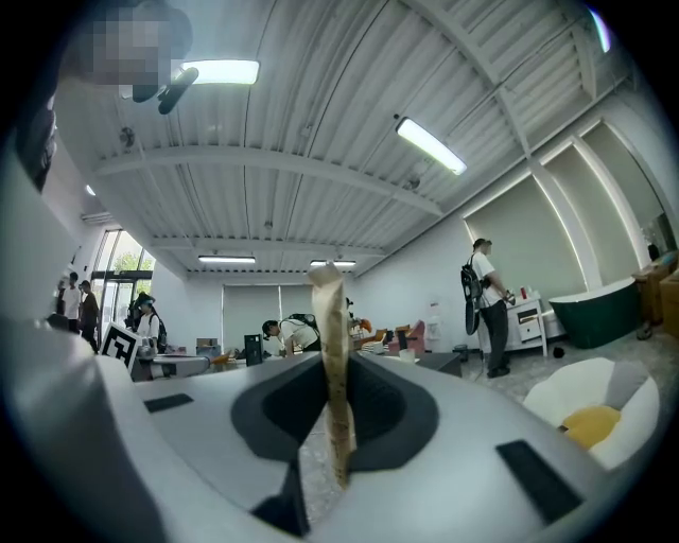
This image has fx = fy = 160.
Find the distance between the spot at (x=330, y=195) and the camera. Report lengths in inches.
93.5 in

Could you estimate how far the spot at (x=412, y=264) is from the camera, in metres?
3.889 m

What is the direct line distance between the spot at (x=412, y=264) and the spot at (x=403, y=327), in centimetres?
162.7 cm

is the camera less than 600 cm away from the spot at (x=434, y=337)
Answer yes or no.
yes

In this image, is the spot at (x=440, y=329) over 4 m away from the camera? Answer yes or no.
no

